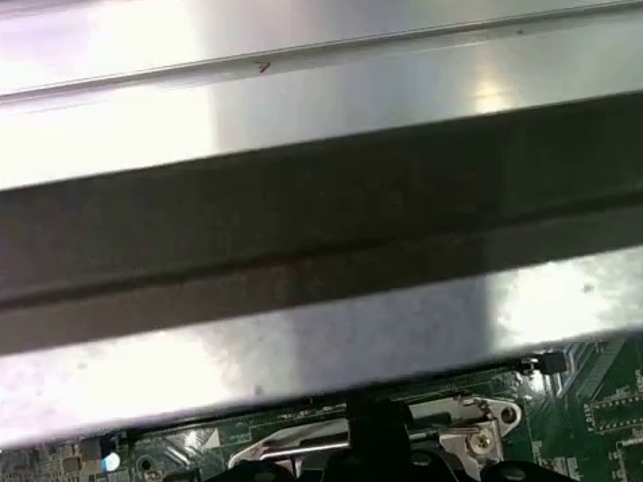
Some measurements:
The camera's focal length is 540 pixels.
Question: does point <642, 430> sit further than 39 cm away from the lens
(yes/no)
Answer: no

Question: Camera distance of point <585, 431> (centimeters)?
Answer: I'd say 19.0 cm.

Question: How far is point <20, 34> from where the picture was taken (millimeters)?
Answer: About 208 mm from the camera.

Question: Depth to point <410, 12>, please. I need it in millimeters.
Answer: 213 mm.

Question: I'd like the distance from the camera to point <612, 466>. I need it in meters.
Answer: I'd estimate 0.190 m.

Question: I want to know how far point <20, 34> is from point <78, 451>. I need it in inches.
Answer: Estimated: 6.2 in.

